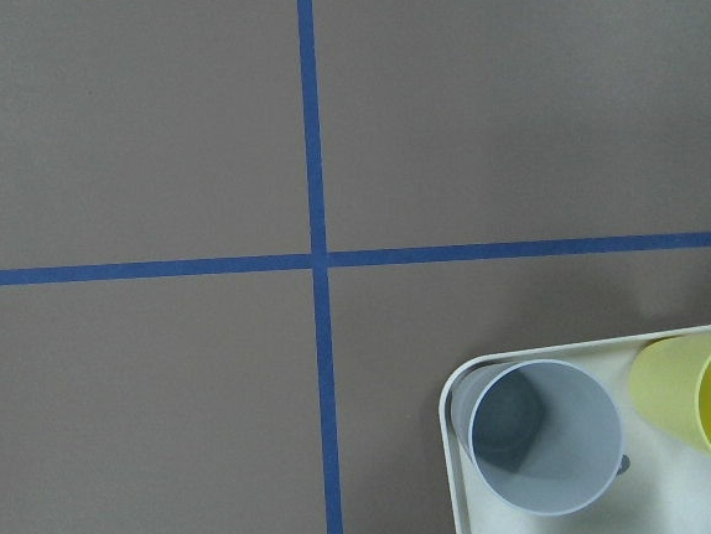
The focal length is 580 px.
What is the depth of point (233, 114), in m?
0.376
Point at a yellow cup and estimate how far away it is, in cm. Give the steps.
Pixel: (670, 371)
Endpoints: (670, 338), (670, 433)
Span in the image = 433 - 338 = 95 px
Physical span ≈ 5.4 cm
Depth = focal length × physical span / span in the image = 580 × 5.4 / 95 = 33.0 cm
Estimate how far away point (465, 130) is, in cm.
37.6
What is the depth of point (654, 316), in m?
0.370
